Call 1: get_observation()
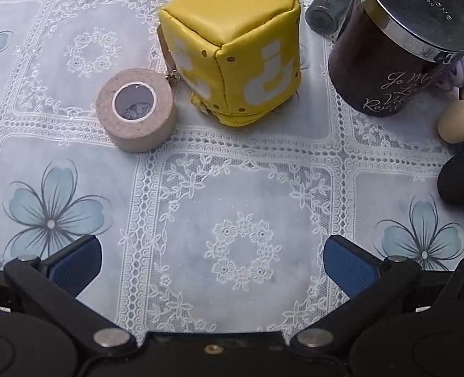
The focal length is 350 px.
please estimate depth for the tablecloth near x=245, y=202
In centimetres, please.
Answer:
around 22 cm
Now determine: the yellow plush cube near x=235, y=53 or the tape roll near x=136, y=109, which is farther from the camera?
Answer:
the tape roll
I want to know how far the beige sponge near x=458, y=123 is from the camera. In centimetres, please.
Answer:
around 22 cm
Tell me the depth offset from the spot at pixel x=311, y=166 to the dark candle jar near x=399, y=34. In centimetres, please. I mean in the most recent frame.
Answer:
around -7 cm
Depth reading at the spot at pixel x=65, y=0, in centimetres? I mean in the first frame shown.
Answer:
around 26 cm
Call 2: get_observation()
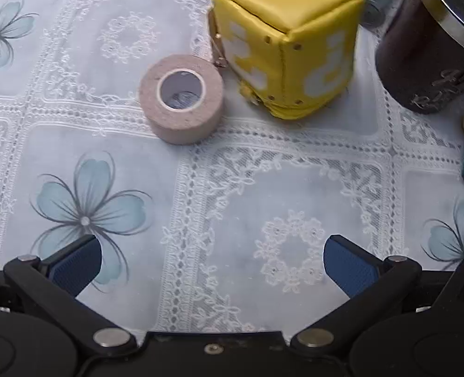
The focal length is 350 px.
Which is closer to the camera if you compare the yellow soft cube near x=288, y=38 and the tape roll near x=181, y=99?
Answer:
the yellow soft cube
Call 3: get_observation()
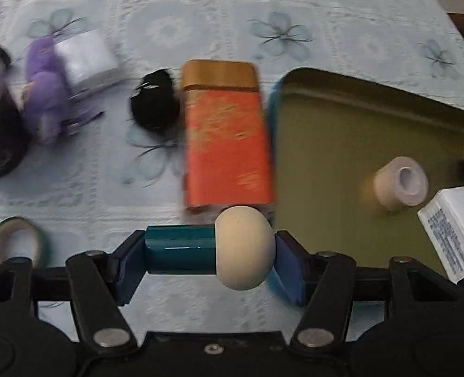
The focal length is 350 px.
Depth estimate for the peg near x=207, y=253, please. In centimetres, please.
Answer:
around 13 cm
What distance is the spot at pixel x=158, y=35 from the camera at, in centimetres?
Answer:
around 34 cm
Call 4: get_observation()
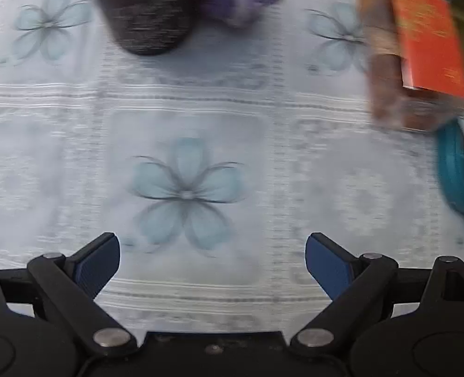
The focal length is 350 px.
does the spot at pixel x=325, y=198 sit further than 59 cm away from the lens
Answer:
no
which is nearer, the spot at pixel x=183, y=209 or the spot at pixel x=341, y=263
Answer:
the spot at pixel x=341, y=263
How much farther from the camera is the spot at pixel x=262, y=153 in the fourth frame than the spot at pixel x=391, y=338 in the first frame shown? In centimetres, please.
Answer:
18 cm
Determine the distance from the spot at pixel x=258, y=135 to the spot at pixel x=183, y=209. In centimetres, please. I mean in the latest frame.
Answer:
around 7 cm
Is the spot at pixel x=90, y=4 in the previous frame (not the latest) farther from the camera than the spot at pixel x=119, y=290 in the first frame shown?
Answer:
yes
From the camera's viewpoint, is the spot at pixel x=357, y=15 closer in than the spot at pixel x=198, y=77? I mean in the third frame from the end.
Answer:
yes
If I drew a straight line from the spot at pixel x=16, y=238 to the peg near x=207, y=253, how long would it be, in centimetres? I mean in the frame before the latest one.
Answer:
around 20 cm
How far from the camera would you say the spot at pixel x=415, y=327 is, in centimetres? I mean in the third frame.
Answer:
around 6 cm
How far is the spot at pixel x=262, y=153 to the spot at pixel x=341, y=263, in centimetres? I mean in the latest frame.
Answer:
around 14 cm
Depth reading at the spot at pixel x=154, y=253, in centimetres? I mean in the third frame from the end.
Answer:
around 20 cm
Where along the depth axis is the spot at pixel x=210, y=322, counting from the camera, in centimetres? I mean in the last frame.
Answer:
around 22 cm
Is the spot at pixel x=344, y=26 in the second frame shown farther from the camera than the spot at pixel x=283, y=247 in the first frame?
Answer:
no
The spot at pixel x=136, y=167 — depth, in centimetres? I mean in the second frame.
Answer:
around 21 cm
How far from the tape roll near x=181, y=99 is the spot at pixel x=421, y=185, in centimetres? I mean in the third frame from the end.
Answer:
around 17 cm
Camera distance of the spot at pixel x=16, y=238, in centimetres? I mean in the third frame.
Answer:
around 25 cm
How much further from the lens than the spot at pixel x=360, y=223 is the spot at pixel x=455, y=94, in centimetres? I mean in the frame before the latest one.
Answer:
around 10 cm
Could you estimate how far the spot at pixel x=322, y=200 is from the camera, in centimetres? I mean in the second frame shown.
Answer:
around 21 cm
